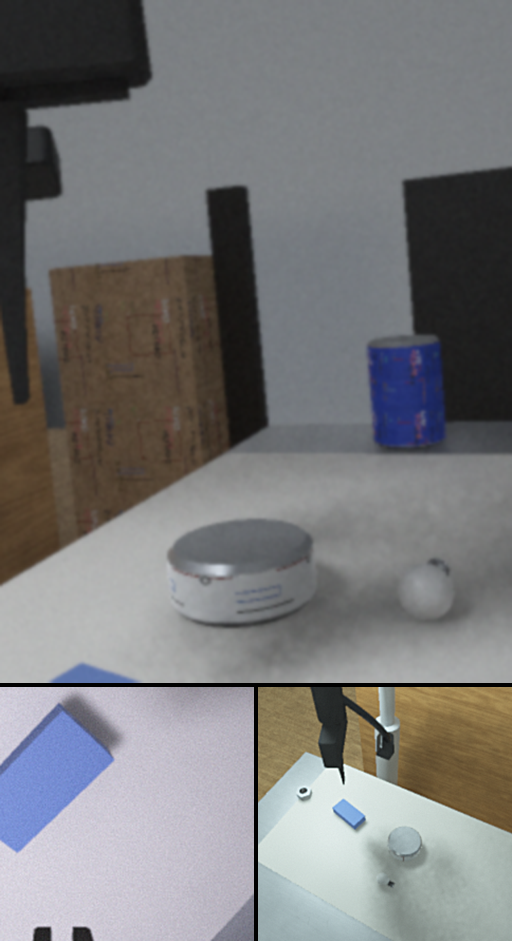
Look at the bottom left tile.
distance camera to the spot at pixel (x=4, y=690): 218 millimeters.
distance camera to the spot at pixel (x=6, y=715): 225 millimeters.
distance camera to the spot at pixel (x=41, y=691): 224 millimeters.
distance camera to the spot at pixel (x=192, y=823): 294 millimeters.
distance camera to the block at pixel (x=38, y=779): 225 millimeters.
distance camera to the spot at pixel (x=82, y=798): 263 millimeters.
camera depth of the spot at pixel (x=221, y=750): 272 millimeters.
